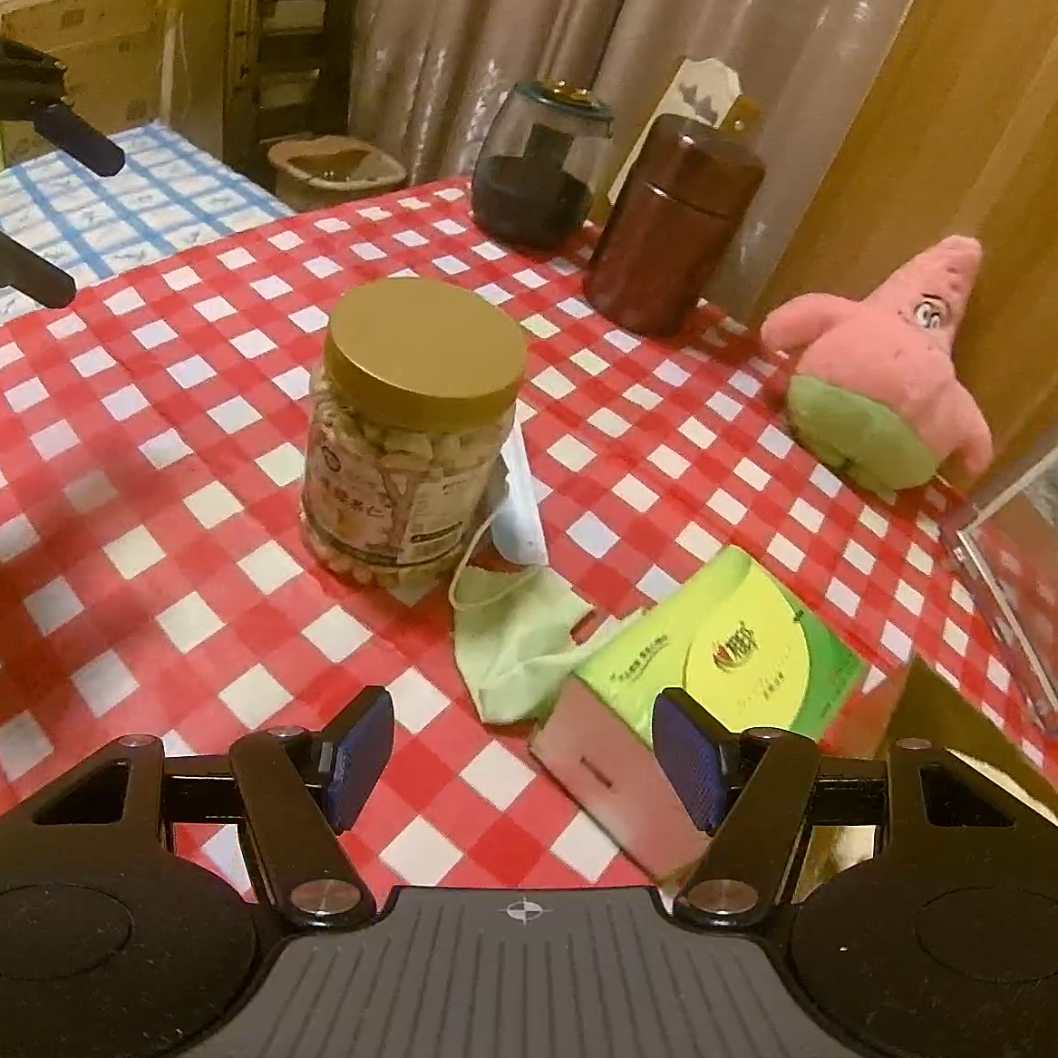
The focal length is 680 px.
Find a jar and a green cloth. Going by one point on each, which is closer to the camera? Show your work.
Jar: at (412, 433), depth ~ 28.6 cm
Green cloth: at (519, 652), depth ~ 34.1 cm
Comparison: 28.6 < 34.1
Closer: jar
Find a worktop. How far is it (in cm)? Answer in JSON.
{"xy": [71, 492], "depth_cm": 33.3}
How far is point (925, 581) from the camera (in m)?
0.502
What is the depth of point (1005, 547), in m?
0.485
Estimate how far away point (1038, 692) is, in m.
0.435
